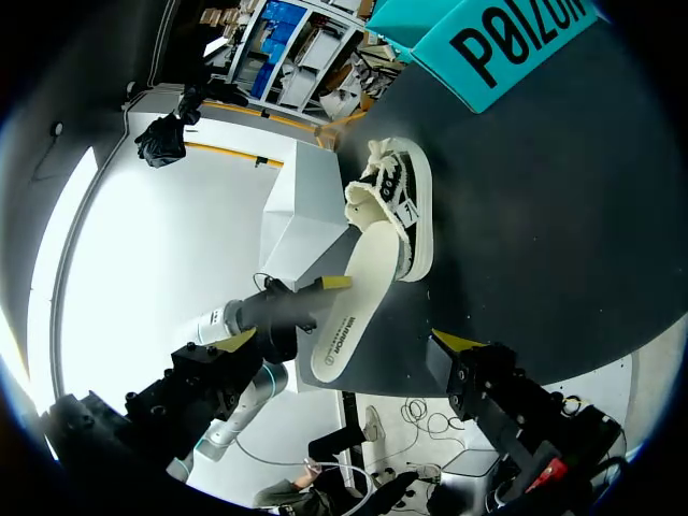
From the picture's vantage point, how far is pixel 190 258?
1371mm

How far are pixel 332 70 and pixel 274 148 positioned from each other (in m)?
1.218

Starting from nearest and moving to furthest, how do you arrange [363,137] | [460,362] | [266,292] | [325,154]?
1. [460,362]
2. [266,292]
3. [363,137]
4. [325,154]

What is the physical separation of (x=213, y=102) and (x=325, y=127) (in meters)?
1.142

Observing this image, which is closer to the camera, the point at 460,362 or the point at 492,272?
the point at 460,362

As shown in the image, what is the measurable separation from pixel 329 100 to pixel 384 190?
2.413 metres

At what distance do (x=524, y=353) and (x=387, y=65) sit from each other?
1891 mm

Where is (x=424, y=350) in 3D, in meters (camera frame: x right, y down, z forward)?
(0.117, 0.144, 0.310)

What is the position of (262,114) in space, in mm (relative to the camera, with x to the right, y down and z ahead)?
(-754, -1270, 1651)

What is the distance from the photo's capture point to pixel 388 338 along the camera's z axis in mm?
382

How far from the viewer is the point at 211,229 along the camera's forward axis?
1505 mm

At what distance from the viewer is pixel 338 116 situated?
87.33 inches

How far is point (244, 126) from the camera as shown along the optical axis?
180.1cm

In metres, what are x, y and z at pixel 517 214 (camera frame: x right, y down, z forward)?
(0.206, -0.050, 0.215)

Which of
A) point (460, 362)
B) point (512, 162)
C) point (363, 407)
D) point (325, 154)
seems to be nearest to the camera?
point (460, 362)

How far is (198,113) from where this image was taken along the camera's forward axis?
4.490 ft

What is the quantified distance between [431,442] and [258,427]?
1196 millimetres

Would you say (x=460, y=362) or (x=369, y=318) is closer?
(x=460, y=362)

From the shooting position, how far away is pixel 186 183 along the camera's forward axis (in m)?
1.457

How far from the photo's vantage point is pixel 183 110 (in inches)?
48.25

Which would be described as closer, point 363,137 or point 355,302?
point 355,302

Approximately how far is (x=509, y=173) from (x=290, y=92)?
7.443 feet

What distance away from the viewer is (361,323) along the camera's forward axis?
10.73 inches
